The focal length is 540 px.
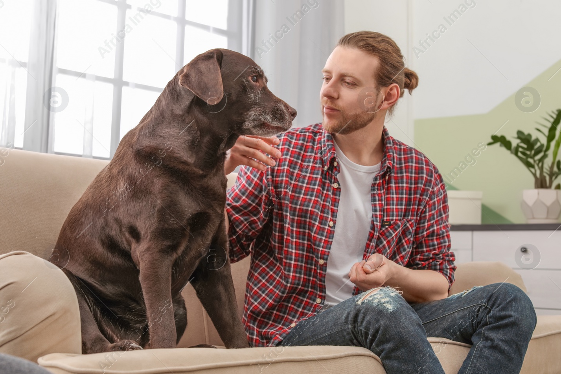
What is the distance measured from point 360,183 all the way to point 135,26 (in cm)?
148

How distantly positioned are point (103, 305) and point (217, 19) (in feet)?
6.76

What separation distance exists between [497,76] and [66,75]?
253cm

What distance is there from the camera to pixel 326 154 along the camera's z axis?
1.60 metres

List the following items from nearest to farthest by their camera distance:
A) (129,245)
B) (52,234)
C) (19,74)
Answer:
(129,245)
(52,234)
(19,74)

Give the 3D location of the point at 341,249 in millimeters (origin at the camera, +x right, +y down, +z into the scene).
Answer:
(173, 178, 1541)

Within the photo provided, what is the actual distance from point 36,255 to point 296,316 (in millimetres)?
710

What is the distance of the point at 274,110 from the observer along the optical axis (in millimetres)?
1262

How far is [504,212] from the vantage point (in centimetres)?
333

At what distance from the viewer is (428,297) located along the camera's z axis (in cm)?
154

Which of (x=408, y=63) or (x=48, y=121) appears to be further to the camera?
(x=408, y=63)

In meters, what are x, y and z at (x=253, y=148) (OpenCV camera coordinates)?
(-0.07, -0.10, 1.35)

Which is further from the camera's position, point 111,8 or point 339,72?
point 111,8

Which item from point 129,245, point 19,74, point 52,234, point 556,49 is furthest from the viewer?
point 556,49

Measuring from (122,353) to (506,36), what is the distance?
3199 millimetres

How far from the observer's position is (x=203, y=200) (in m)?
1.15

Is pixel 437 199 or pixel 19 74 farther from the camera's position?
pixel 19 74

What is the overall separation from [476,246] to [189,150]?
216 centimetres

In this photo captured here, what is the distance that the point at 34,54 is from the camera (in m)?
2.18

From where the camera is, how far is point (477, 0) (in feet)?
11.3

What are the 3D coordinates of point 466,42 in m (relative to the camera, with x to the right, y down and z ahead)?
(1.22, -0.95, 3.49)

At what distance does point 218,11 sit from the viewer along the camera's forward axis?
291cm

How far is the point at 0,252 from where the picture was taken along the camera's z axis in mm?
1378
